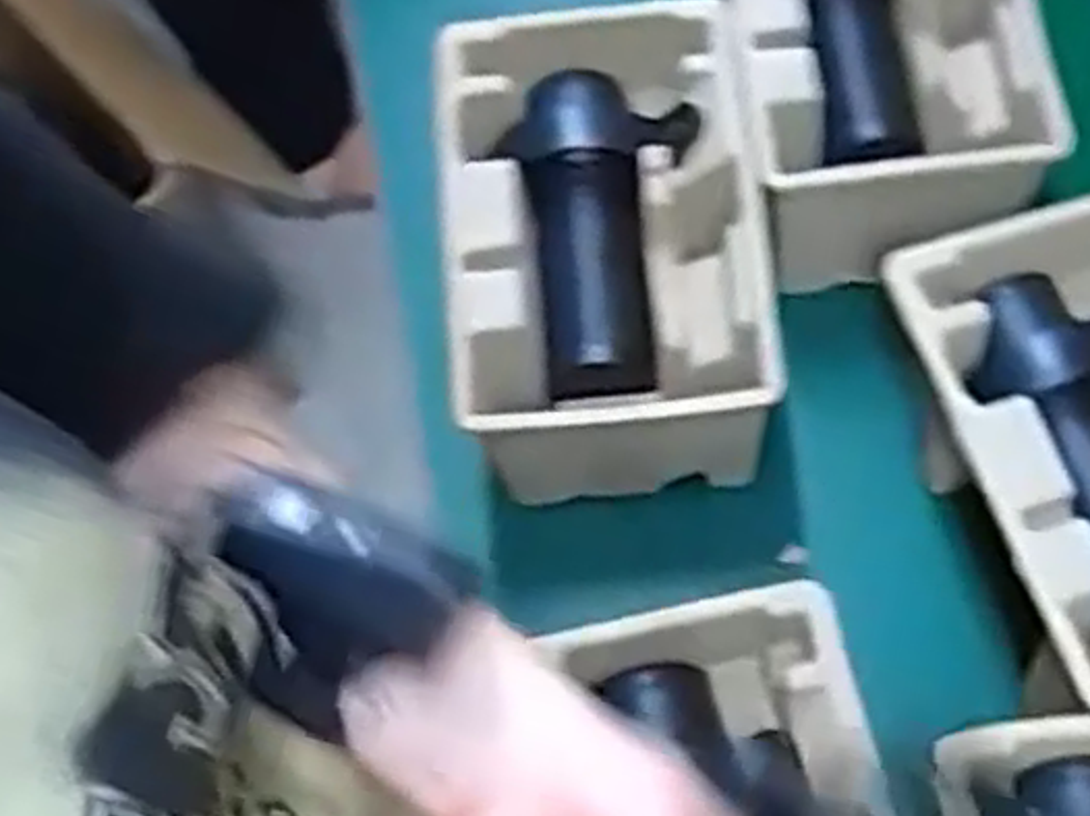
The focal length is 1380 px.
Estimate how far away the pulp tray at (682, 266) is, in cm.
66.9
